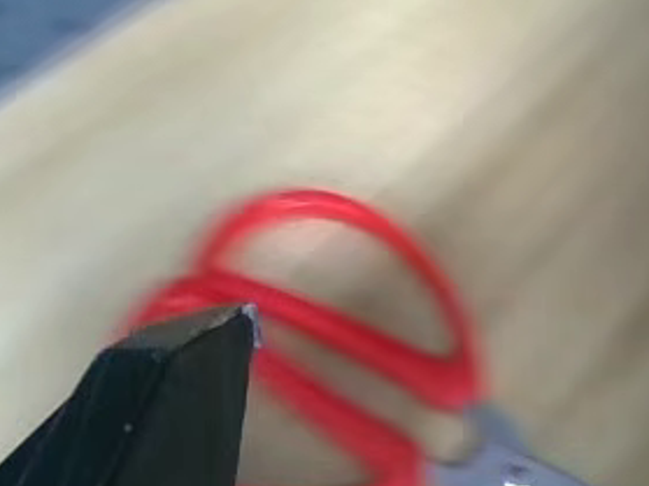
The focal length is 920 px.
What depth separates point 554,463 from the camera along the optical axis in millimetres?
225

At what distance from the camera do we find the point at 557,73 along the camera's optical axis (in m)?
0.286

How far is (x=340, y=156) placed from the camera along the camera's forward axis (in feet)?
0.888

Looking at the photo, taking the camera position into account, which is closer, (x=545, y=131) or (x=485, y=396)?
(x=485, y=396)

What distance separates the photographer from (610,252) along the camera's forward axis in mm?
254

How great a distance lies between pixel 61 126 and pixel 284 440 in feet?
0.374

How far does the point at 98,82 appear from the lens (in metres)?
0.283

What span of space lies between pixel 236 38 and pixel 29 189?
0.252ft

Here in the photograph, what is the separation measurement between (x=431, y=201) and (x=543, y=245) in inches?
1.35

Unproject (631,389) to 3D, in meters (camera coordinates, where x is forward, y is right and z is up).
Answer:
(0.234, 0.081, -0.039)

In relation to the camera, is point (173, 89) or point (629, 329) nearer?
point (629, 329)

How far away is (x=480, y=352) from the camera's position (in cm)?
23.9

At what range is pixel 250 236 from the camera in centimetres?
25.7

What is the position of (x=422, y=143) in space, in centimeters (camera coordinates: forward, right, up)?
(27.3, 2.9, 3.0)

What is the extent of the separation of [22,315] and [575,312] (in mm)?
145

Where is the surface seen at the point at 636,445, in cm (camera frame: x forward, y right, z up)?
(22.6, 8.0, -5.2)

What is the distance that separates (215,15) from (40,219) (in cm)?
8.6

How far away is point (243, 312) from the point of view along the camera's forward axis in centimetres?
10.9

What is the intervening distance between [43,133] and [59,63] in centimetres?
2.5

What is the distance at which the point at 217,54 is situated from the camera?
0.289m
